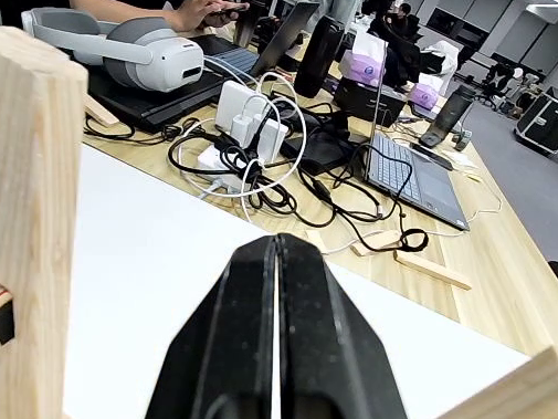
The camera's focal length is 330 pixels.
Input: The surface at (62, 43): less than 23 cm from camera? Yes or no?
Output: no
Input: Guess how far the surface at (10, 274) is from the lens. In cm, please.
Output: 12.1
Input: From where this photo was taken, how far away is the surface at (299, 12) in cm?
Output: 91.6
Input: Nearer to camera: the surface at (435, 293), or the surface at (335, 114)?
Output: surface at (435, 293)
Input: The surface at (112, 56) further away than the surface at (420, 186)? Yes or no?
Output: no
